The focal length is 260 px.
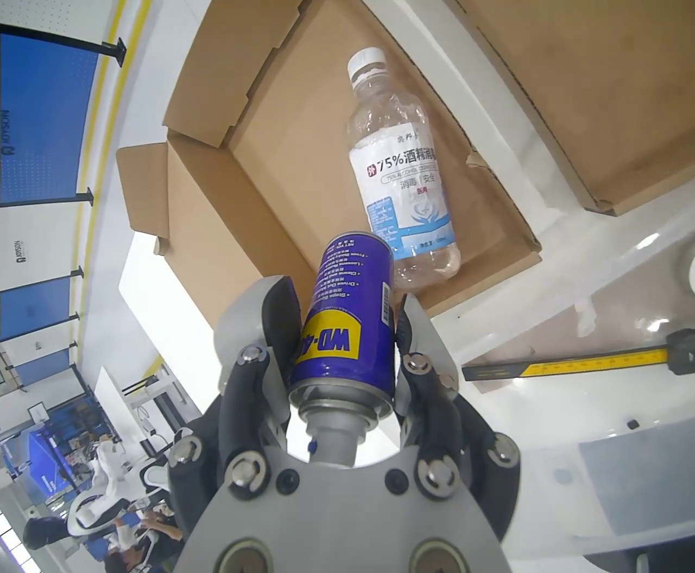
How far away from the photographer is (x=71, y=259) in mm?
3142

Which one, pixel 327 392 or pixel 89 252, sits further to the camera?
pixel 89 252

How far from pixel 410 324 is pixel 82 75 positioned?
2.807 m

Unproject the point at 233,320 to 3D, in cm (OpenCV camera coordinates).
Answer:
(-4.4, 0.9, 10.5)

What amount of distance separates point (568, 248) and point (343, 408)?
0.220m

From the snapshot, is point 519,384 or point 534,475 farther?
point 534,475

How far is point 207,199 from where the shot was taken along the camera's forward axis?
0.922ft

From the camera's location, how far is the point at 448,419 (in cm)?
7.4

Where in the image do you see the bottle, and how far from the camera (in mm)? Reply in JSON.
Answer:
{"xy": [399, 163], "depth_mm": 178}

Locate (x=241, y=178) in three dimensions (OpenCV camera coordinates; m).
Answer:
(-0.126, -0.149, 0.319)

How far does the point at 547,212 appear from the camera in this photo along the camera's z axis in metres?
0.196

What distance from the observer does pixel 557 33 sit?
15.4cm

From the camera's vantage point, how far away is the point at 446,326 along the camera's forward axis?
0.876 ft

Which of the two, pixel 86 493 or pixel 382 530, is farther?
pixel 86 493

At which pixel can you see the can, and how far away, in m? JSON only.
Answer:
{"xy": [354, 259], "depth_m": 0.135}

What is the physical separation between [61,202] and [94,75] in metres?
1.317

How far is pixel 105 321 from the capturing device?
338.8 cm

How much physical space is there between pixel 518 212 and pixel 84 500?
8.226ft

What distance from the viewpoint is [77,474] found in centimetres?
347.8
